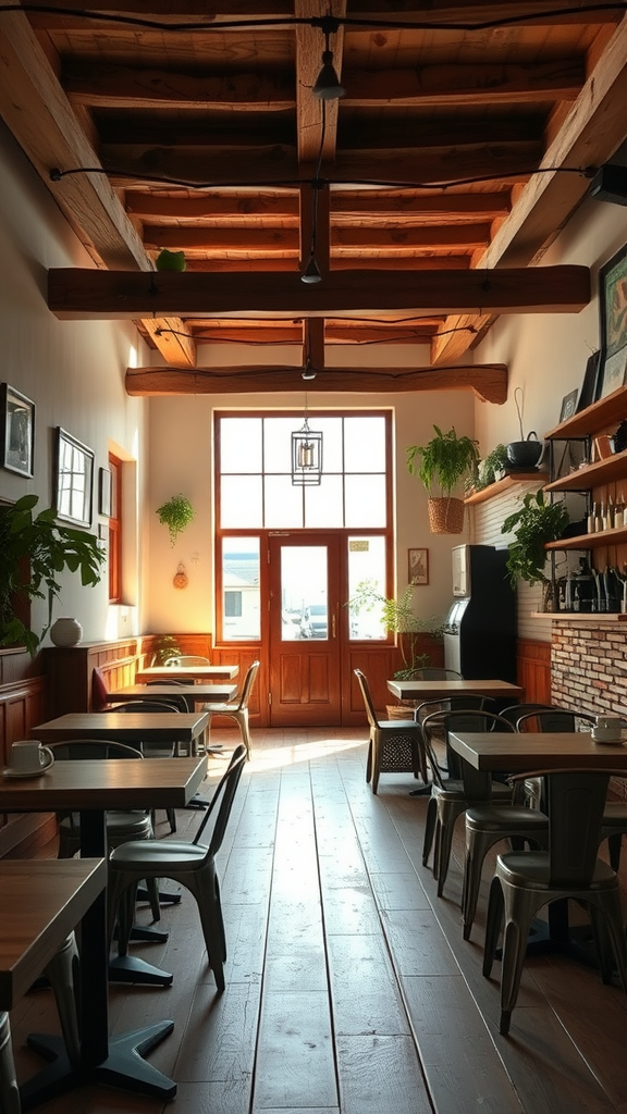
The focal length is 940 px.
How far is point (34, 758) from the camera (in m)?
3.162
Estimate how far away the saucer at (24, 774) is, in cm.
313.4
